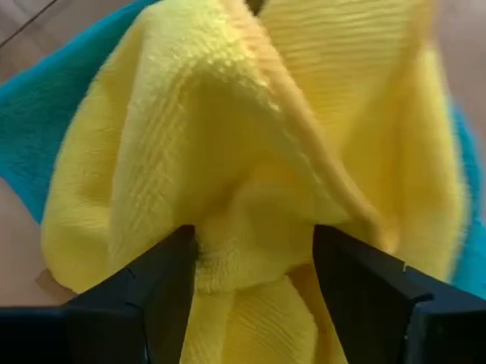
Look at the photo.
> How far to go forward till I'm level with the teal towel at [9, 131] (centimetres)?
~3.6 cm
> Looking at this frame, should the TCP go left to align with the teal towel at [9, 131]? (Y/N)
Y
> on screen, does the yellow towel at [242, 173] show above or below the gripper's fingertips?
above
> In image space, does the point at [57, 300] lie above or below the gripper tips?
below
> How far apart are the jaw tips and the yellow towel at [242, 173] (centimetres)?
~2.3 cm
